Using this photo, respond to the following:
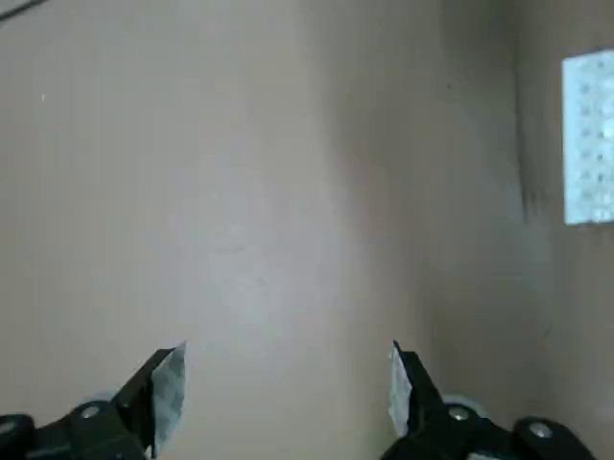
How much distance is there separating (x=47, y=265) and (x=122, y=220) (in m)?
0.14

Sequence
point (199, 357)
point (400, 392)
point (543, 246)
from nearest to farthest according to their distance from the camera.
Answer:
point (400, 392) → point (543, 246) → point (199, 357)

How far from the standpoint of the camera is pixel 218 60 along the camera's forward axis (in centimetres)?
48.9

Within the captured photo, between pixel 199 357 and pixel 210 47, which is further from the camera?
pixel 199 357

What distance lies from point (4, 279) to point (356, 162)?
55.3 centimetres

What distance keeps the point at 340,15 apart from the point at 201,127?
23.3 cm

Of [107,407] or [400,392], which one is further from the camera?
[400,392]

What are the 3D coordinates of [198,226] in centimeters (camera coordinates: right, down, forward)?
(-16.0, -1.2, 53.7)

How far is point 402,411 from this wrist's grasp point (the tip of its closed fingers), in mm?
51

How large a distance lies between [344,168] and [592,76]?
0.34m

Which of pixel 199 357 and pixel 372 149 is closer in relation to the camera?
pixel 372 149

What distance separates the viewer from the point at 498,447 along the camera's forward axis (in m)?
0.09

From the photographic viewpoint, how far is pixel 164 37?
19.04 inches

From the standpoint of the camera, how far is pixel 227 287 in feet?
1.83

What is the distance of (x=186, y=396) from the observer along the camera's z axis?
0.60 metres

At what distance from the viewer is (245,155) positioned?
0.52 metres

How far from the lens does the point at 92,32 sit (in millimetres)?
483

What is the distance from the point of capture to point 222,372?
23.13 inches

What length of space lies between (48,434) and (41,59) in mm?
566

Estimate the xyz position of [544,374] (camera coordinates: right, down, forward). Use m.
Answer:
(0.371, 0.219, 0.581)

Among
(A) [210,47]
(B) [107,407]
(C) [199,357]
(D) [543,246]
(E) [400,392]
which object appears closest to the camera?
(B) [107,407]

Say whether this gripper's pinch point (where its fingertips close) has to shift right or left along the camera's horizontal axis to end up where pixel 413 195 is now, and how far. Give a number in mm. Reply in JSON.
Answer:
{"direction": "right", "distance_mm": 156}

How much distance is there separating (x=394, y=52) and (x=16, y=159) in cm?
54.1

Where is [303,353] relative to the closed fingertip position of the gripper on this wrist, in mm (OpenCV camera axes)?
(0, 133, 423)

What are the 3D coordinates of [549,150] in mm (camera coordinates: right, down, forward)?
(331, -116, 508)

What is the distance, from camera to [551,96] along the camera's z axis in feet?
1.61

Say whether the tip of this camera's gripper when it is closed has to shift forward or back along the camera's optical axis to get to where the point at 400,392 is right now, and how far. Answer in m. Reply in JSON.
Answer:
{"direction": "back", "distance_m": 0.028}
